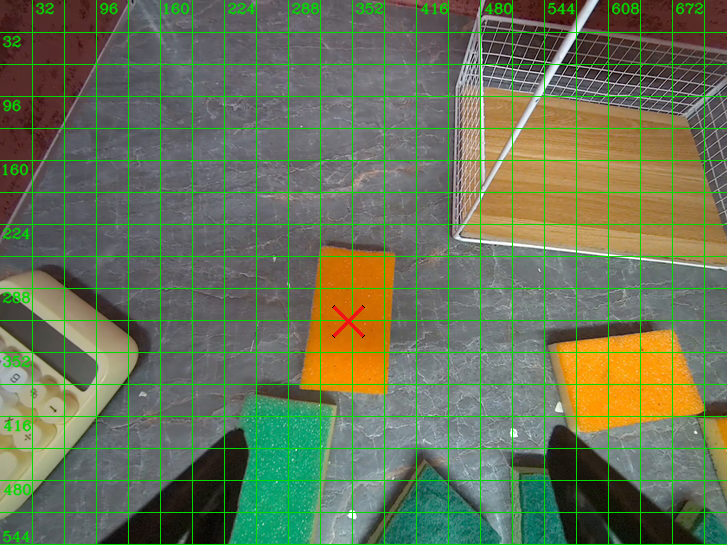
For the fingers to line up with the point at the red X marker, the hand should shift 4 centimetres left.
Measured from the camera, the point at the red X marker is 26 centimetres away.
